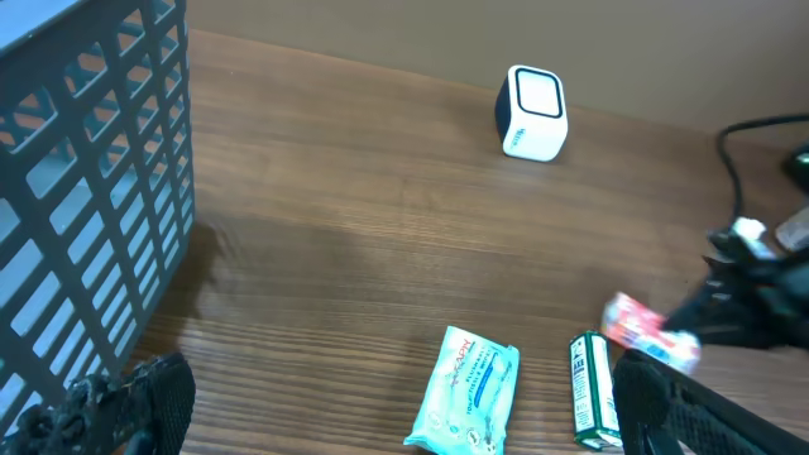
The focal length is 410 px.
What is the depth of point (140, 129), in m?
0.24
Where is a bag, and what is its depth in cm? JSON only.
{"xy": [459, 427], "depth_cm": 30.7}
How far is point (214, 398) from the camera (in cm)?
31.2
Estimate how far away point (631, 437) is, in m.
0.09
